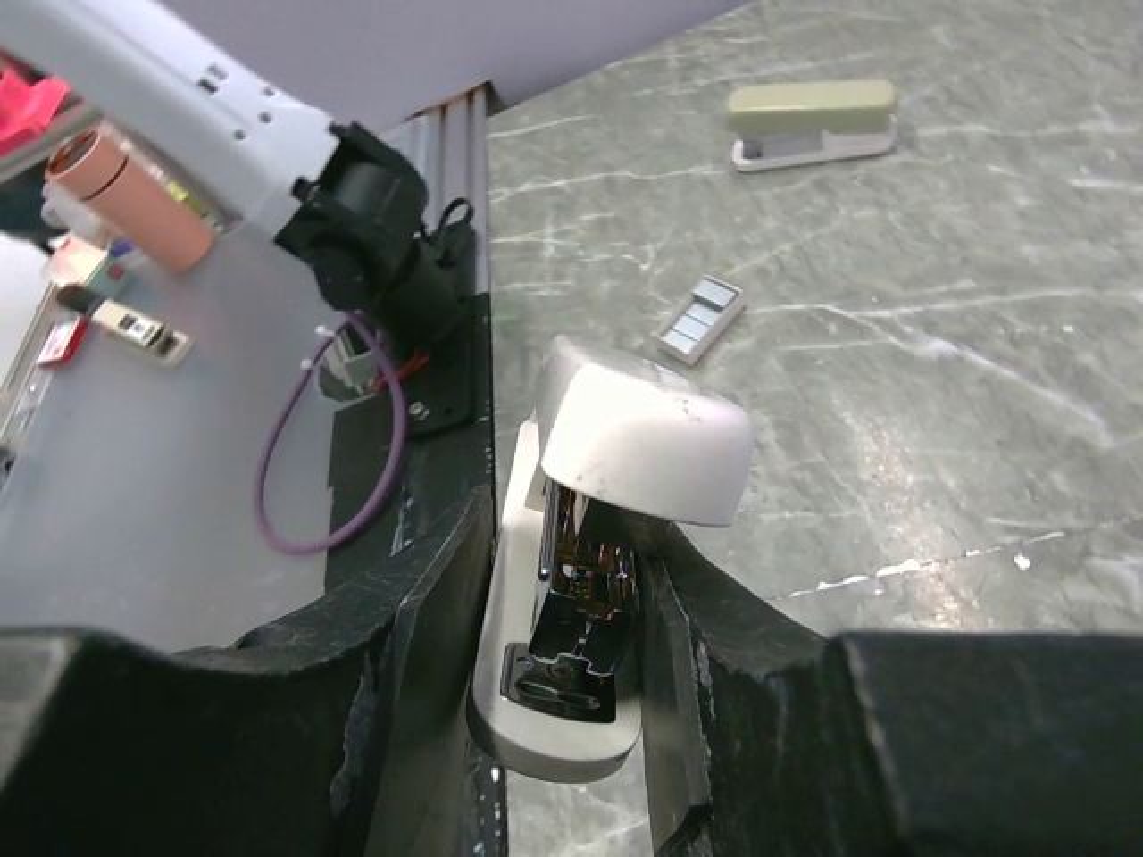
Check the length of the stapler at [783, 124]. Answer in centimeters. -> 10.0
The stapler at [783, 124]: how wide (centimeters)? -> 4.9
